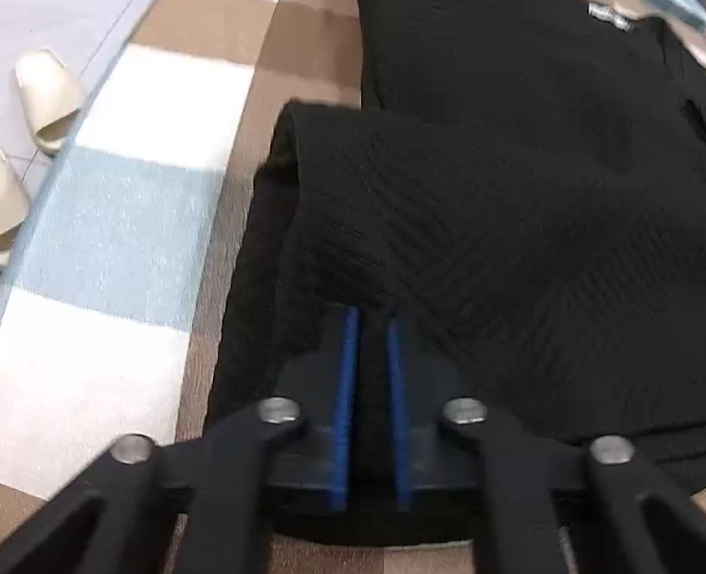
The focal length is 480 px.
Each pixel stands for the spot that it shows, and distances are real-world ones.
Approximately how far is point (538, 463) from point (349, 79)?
0.707 feet

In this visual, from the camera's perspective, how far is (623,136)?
0.822ft

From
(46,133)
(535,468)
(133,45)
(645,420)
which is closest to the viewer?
(535,468)

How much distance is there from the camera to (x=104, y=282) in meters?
0.157

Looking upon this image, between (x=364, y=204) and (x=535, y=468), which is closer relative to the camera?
(x=535, y=468)

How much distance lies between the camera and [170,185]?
0.591 feet

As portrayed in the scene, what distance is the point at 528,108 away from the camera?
0.754ft

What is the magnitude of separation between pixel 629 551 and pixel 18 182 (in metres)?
0.835

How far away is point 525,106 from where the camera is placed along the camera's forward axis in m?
0.229

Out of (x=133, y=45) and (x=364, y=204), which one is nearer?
(x=364, y=204)

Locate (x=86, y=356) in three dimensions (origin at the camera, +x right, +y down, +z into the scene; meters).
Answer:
(-0.091, 0.027, 0.145)

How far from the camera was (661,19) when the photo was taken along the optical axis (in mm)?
389

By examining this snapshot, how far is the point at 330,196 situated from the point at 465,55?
15.7cm

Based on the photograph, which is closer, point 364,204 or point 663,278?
point 364,204

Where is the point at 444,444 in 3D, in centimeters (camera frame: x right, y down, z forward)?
(1.5, 2.7, 7.8)

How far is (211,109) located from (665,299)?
8.64 inches

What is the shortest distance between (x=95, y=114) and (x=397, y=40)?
0.155 metres

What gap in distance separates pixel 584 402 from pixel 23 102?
37.11 inches

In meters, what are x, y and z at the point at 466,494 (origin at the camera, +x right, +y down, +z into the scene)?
(0.017, 0.034, 0.070)

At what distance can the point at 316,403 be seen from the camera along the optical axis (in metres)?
0.088

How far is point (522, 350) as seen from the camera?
0.503ft

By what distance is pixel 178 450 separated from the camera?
2.97 inches

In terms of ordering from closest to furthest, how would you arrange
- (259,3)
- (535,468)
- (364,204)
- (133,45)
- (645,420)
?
(535,468) → (364,204) → (645,420) → (133,45) → (259,3)
